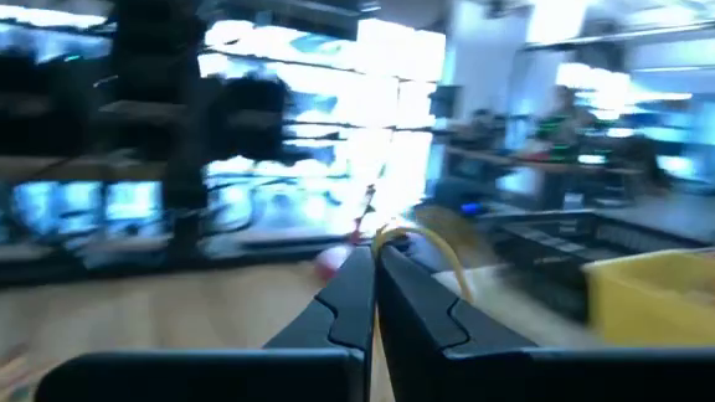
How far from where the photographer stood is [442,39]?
4.410 metres

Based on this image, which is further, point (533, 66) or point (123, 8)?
point (533, 66)

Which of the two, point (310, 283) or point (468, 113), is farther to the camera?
point (468, 113)

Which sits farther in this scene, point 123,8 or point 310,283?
point 310,283

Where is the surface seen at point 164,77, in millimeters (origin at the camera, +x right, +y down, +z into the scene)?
(-131, -84, 269)

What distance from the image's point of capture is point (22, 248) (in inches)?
22.80

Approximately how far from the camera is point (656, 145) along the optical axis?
13.569 ft

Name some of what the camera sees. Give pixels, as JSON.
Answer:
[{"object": "yellow rubber band", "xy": [427, 248]}]

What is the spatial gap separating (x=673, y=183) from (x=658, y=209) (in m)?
0.348

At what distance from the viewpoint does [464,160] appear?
3.972m

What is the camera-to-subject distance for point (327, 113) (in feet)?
14.604

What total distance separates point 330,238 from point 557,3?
4.673 m

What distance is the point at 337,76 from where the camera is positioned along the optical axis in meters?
4.403

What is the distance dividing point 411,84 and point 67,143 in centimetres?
443.5

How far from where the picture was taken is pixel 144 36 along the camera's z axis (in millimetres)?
276

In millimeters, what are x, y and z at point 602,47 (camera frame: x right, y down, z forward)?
(2565, -1605, 4275)

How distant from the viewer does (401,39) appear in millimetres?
4430

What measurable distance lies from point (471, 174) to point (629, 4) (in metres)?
2.444
